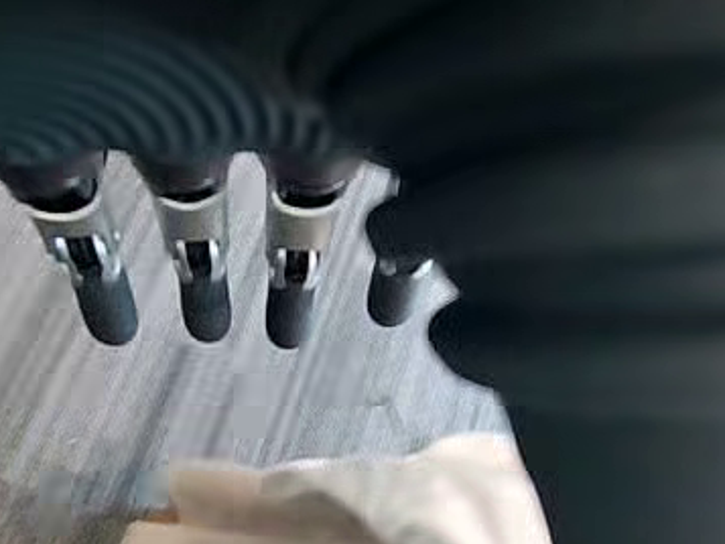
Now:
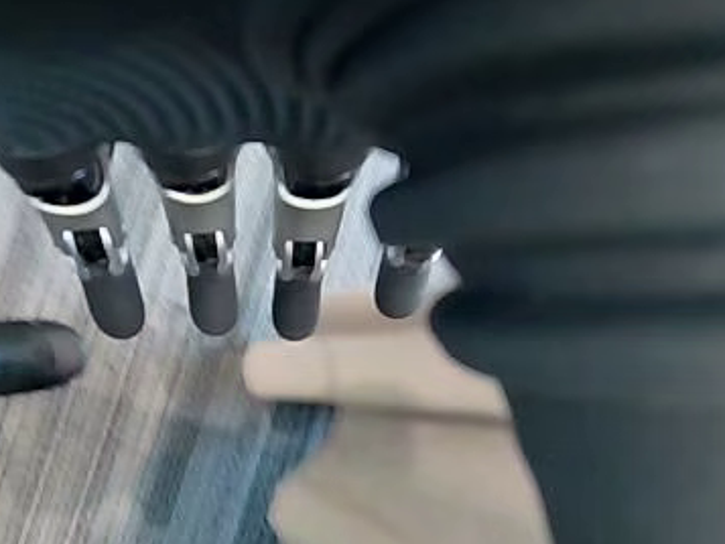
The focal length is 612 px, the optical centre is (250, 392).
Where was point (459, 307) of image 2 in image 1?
on the gripper
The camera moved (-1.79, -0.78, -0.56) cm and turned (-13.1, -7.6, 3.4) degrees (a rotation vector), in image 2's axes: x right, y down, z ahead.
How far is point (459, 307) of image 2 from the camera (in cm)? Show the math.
Match in image 1: it moves with the camera, so can't triangulate
Estimated depth ≈ 6.5 cm
